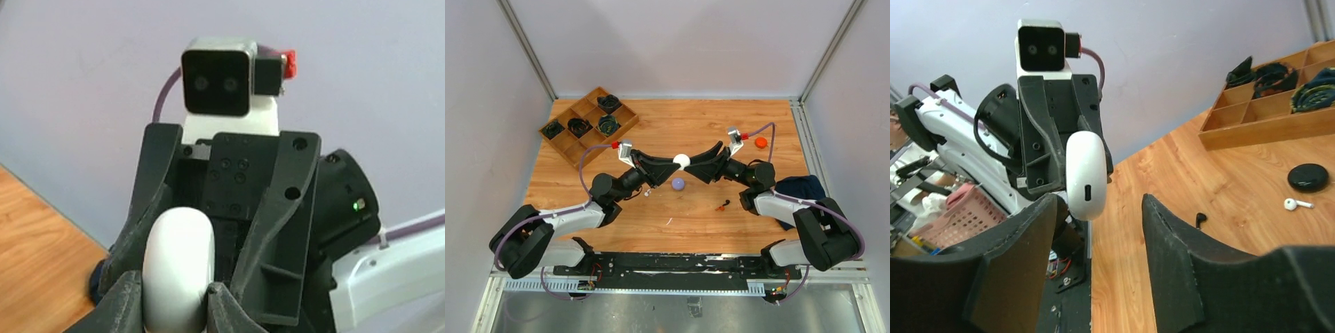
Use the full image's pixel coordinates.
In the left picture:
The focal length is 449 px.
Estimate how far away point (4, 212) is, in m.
0.645
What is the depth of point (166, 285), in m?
0.132
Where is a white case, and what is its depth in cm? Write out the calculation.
Position in the image: (177, 279)
Edge pixels: (143, 280), (213, 280)
Size in pixels = 213 − 143 = 70 px
Physical size ≈ 2.1 cm
Depth = focal length × physical size ÷ size in pixels = 449 × 2.1 ÷ 70 = 13.5 cm
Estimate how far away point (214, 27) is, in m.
0.693
